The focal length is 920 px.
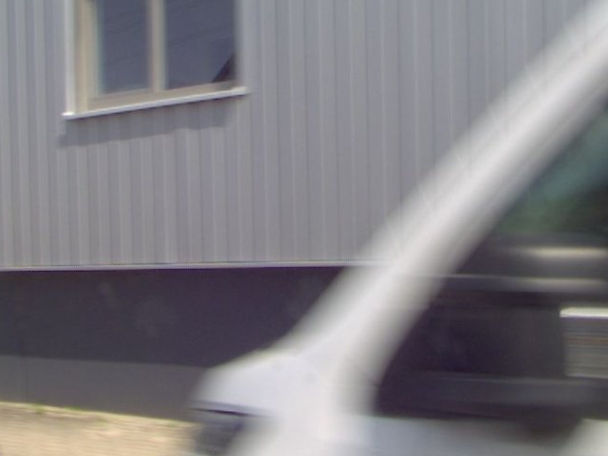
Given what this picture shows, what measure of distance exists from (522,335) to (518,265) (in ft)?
0.48

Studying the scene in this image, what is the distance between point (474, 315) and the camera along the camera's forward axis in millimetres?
1791

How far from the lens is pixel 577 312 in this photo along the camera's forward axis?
62.3 inches

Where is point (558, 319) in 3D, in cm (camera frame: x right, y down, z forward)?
(42, 15, 155)

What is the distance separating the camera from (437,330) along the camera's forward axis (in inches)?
71.8

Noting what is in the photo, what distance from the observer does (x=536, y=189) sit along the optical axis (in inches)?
71.0

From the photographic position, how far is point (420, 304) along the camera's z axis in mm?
1883

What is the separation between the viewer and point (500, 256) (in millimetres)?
1671

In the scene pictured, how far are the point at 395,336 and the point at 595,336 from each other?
451 mm

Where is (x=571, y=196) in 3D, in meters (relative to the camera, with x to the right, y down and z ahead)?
(0.51, -0.05, 1.81)

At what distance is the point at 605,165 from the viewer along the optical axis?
173 centimetres

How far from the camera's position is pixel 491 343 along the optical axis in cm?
181

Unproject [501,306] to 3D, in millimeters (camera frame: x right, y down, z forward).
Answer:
(339, 132, 1615)

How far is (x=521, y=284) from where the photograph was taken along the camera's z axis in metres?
1.53
